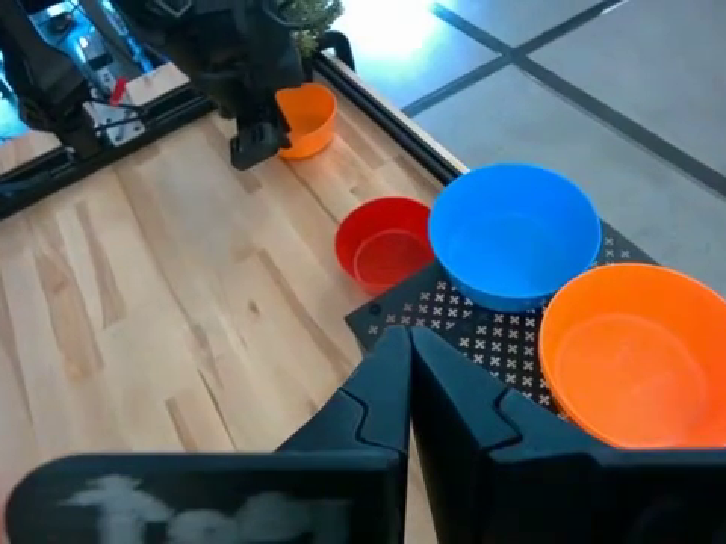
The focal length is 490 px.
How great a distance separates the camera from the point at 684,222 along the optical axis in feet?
5.060

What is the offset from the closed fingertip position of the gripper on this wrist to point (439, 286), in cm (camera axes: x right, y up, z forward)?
(4.7, 0.7, 27.7)

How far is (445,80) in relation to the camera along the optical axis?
6.883ft

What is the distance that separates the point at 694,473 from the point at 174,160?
78.0 cm

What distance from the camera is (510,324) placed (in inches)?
14.17

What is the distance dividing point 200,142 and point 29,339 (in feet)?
1.148

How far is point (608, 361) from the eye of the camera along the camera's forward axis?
1.045 feet

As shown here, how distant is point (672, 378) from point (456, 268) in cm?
15.7

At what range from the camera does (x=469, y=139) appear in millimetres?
1878

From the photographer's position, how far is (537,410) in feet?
0.224

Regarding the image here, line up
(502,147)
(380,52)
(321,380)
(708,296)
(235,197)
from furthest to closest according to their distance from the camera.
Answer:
(380,52)
(502,147)
(235,197)
(321,380)
(708,296)

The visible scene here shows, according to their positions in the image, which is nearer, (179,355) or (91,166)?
(179,355)

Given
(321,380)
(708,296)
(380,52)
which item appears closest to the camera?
(708,296)

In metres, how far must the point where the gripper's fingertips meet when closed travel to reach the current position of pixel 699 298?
0.269

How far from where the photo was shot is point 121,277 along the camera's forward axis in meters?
0.625

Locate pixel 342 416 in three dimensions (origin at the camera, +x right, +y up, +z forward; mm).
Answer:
(-3, -19, 67)

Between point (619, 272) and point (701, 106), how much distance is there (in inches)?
76.91

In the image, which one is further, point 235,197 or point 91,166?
point 91,166

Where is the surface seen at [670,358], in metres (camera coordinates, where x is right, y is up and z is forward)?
(0.197, -0.056, 0.311)

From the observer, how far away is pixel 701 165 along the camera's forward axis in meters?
1.659

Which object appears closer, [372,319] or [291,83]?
[372,319]

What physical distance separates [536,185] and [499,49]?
2059 millimetres

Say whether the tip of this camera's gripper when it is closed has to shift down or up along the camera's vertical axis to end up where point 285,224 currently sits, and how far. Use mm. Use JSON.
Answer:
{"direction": "up", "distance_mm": 79}

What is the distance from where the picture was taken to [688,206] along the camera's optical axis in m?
1.573

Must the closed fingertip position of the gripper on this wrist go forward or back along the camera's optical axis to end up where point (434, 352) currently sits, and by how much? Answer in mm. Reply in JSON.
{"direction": "back", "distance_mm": 19}

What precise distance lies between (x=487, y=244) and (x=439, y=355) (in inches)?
12.31

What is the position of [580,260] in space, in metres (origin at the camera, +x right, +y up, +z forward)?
(0.150, 0.008, 0.338)
